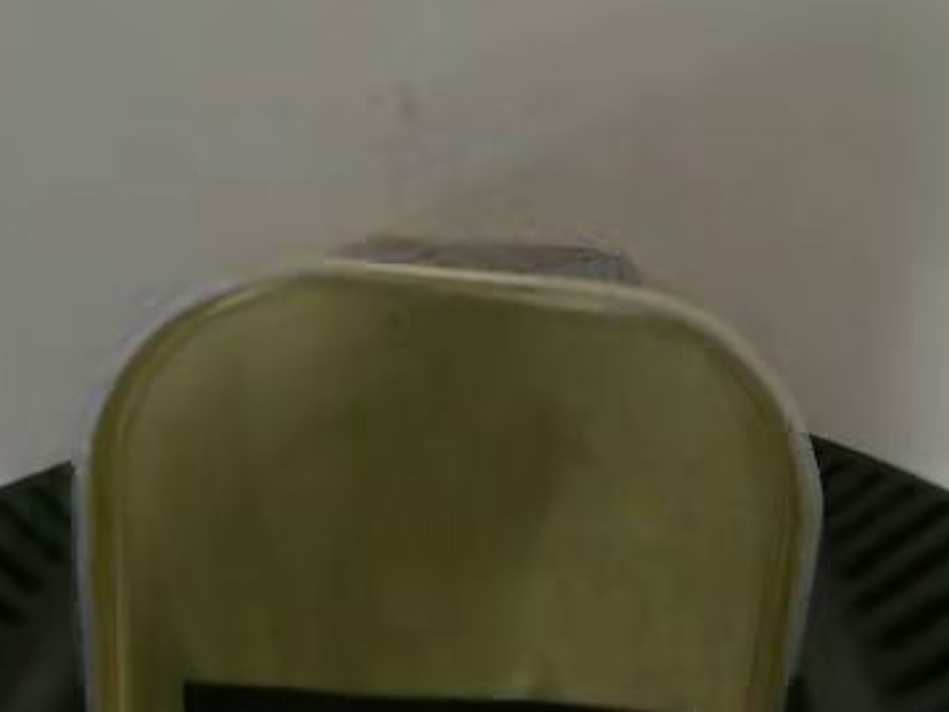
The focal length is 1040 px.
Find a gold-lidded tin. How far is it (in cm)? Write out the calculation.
Location: (409, 507)
Endpoints: (88, 636), (797, 636)
Apparent size = 797 − 88 = 709 px
Actual size ≈ 5.4 cm
Depth = focal length × actual size / apparent size = 1040 × 5.4 / 709 = 7.9 cm
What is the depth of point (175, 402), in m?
0.07
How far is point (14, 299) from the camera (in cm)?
12.5
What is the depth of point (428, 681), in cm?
8.1
